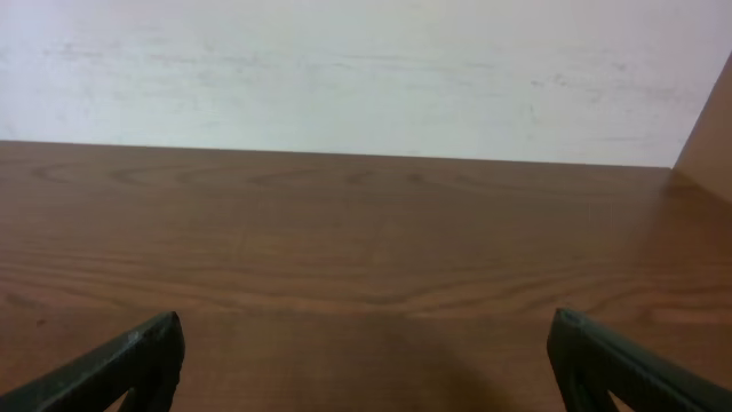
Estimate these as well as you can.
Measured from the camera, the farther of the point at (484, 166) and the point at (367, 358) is the point at (484, 166).
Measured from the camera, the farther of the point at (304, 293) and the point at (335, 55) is the point at (335, 55).
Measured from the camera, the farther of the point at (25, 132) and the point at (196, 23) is the point at (25, 132).
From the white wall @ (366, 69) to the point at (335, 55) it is five centimetres.
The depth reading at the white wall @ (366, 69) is fifty-four centimetres.
